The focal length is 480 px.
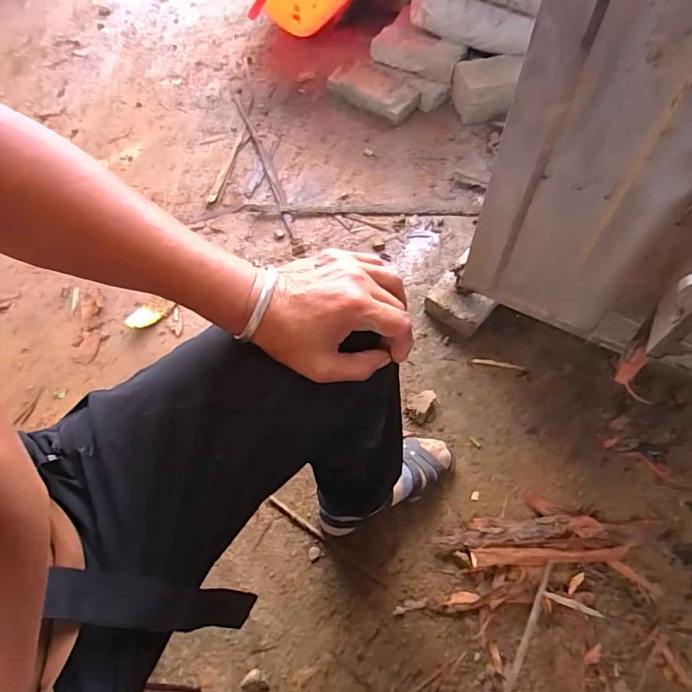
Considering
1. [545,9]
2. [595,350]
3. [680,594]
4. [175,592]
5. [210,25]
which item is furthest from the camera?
[210,25]

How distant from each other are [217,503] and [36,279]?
888 millimetres

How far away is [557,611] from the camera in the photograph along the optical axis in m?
0.684

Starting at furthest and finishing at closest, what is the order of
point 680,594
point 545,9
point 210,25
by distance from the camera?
point 210,25 → point 680,594 → point 545,9

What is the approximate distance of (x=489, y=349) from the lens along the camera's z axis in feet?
3.009

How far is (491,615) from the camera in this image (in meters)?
0.684

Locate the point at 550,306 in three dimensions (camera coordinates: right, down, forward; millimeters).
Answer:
(338, -66, 795)

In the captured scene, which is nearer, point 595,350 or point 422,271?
point 595,350

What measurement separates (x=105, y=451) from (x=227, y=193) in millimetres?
889

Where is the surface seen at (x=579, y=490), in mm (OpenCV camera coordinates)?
(375, 232, 772)

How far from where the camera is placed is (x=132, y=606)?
0.338 meters

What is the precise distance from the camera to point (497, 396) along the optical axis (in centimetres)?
86.6

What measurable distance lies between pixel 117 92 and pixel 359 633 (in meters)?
1.499

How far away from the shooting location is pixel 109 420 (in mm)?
411

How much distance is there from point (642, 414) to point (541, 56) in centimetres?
61.2

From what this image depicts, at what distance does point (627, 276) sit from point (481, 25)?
0.854 metres

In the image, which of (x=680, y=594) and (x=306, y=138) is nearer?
(x=680, y=594)

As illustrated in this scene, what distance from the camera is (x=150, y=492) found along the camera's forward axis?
0.382 meters

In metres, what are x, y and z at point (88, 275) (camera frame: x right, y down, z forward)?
(-0.183, -0.050, 0.343)

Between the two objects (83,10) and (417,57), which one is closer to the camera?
(417,57)

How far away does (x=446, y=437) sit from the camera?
829 millimetres

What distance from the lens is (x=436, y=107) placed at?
1284 mm

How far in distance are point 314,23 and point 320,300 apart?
1260 mm
